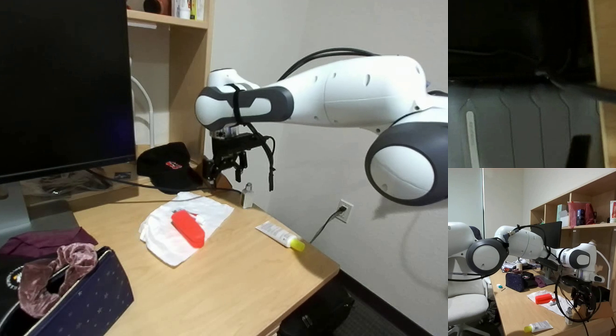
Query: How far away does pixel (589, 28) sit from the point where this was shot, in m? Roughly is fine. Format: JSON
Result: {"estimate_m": 0.73}
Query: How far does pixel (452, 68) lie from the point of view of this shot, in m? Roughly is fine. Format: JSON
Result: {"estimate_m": 0.82}
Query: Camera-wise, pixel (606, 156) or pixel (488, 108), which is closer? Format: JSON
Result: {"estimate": "pixel (606, 156)"}
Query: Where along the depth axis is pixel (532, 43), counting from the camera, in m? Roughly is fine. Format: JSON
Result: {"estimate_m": 0.74}
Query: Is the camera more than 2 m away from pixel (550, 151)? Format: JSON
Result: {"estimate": false}
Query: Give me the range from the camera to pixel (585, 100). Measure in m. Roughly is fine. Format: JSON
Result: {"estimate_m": 0.76}
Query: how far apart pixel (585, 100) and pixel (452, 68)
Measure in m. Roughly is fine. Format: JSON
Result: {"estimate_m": 0.26}
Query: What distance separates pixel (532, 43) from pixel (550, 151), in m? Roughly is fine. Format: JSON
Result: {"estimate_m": 0.22}
